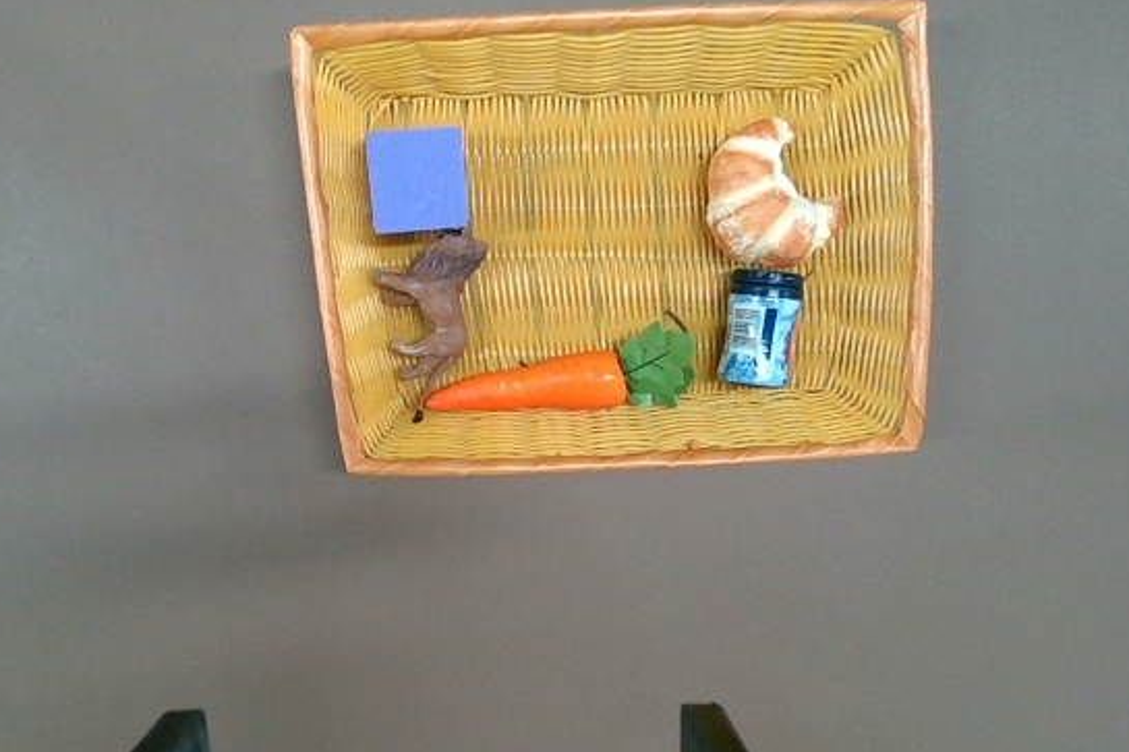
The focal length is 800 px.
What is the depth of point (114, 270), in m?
0.571
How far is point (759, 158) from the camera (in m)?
0.527
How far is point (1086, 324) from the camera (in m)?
0.582
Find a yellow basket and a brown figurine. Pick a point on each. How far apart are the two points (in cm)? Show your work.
Yellow basket: pixel (595, 117), depth ≈ 55.3 cm
Brown figurine: pixel (440, 272), depth ≈ 54.8 cm
Difference in the image plane ≈ 15.2 cm
Depth difference = 55.3 − 54.8 = 0.5 cm
Distance = √(difference in the image plane² + depth difference²) = √(15.2² + 0.5²) = 15.2 cm
